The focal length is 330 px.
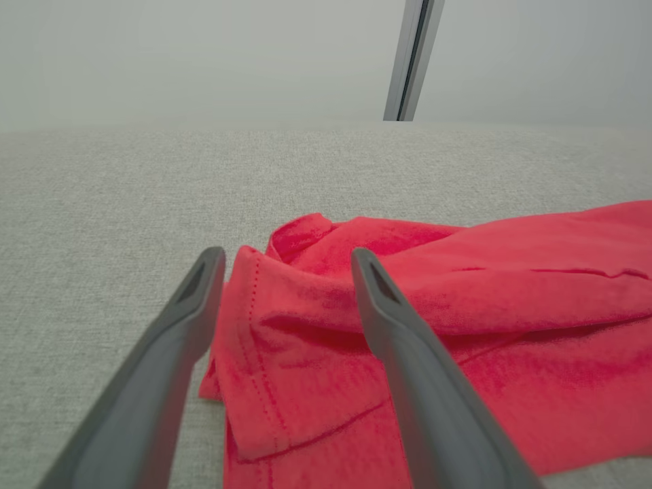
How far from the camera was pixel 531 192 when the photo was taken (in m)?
0.27

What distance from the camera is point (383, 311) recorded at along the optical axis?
3.15 inches

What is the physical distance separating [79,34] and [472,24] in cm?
70.9

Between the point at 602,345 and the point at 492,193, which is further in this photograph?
the point at 492,193

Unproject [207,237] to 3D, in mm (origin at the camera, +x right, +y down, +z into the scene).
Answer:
(-75, -5, 205)

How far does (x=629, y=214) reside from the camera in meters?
0.22

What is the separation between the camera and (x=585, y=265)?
0.17 meters

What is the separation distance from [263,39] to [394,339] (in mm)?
646

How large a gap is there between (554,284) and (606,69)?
772 millimetres

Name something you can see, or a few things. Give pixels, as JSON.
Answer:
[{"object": "red hem", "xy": [273, 326]}]

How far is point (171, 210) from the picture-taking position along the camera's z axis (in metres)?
0.22

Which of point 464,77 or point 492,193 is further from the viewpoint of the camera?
point 464,77

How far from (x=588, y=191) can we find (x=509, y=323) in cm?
19.8

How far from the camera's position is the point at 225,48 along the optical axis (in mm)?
576

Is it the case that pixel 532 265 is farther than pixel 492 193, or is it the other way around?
pixel 492 193

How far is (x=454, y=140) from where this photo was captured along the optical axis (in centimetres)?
34.8

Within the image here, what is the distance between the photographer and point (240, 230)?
21.2 centimetres

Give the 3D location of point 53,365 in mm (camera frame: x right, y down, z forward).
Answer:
(-122, 55, 139)
